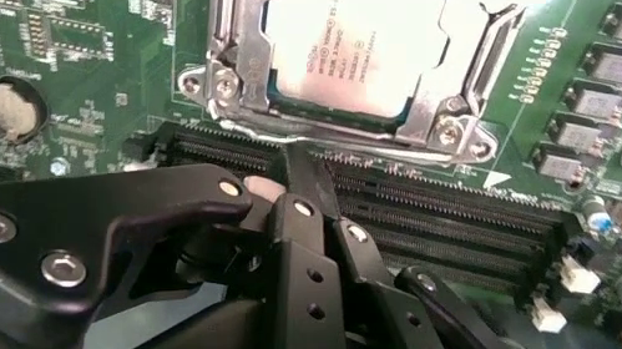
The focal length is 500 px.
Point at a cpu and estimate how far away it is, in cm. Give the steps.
Pixel: (360, 29)
Edges: (268, 13), (441, 55)
Span in the image = sqrt((441 - 268)^2 + (55 - 13)^2) = 178 px
True span ≈ 4.9 cm
Distance = focal length * true span / span in the image = 500 * 4.9 / 178 = 13.8 cm
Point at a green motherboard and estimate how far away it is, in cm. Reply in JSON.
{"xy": [81, 16], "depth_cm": 15.8}
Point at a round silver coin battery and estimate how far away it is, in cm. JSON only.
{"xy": [11, 107], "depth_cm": 17.7}
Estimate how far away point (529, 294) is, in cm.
17.2
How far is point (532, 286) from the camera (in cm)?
17.0
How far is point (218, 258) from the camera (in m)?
0.11
